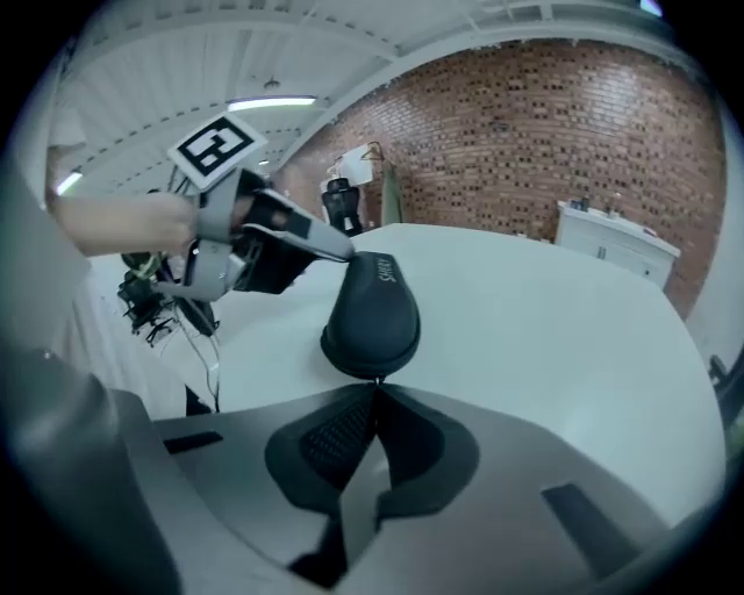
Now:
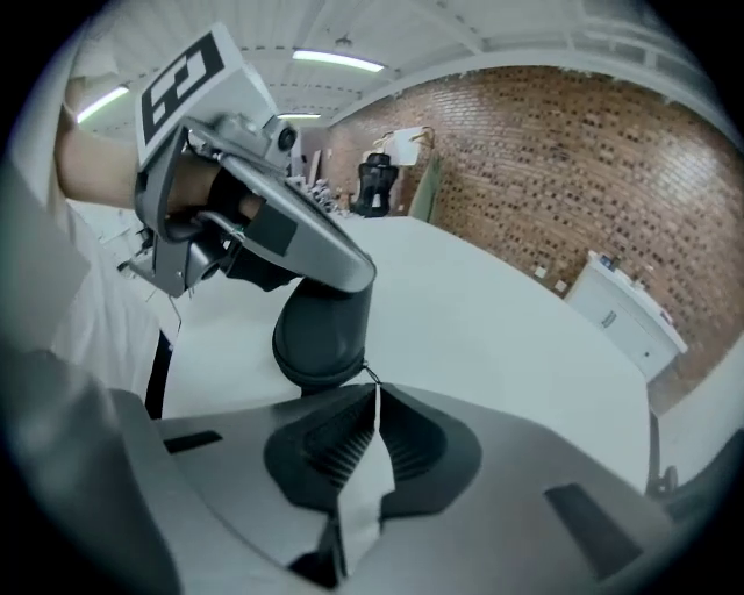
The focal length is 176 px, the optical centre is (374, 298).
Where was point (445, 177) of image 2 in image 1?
[404, 182]
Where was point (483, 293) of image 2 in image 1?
[494, 262]
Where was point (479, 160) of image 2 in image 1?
[429, 157]
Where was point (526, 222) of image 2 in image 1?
[491, 198]
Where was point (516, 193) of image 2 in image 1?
[473, 175]
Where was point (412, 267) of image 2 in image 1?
[423, 262]
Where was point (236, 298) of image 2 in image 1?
[265, 340]
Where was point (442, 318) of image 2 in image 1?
[476, 292]
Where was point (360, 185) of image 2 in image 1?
[328, 213]
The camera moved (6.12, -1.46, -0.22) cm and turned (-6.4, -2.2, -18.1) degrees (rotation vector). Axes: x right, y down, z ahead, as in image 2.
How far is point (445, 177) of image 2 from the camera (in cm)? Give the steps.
Same point in image 1: (404, 182)
Lens distortion: too large to triangulate
Depth by eye ≈ 195.4 cm
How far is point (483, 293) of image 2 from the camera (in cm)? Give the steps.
Same point in image 1: (494, 262)
Lens distortion: too large to triangulate
Depth by eye ≈ 27.3 cm
